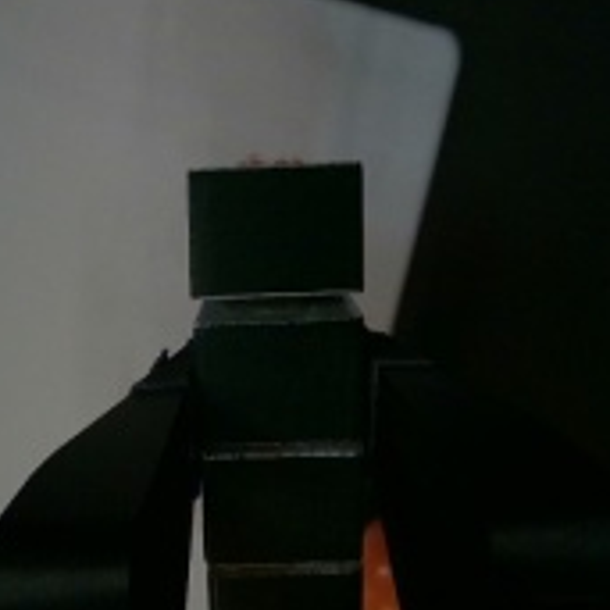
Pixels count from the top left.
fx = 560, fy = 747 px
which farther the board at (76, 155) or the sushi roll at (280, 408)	The board.
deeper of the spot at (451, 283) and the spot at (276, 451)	The spot at (451, 283).
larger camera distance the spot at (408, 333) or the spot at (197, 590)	The spot at (197, 590).
